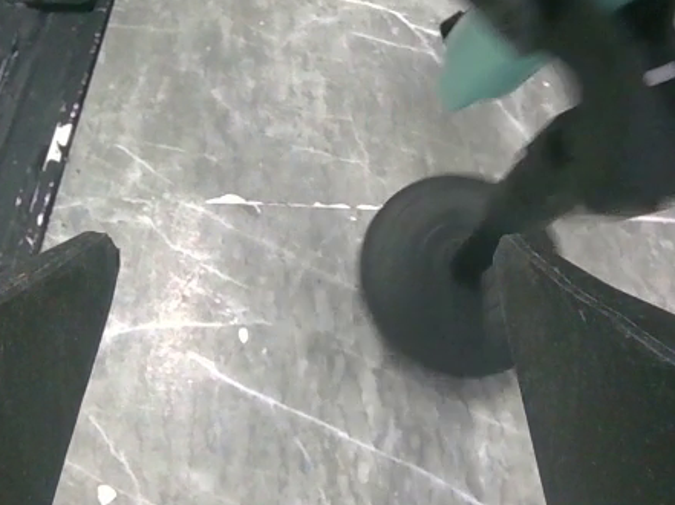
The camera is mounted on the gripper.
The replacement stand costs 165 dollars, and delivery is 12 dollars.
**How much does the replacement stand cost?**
The replacement stand costs 165 dollars.

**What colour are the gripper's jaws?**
The gripper's jaws are black.

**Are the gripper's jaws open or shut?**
Open

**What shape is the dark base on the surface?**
The dark base is round, like a disc.

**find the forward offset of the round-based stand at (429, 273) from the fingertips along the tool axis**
10.8 cm along the approach axis.

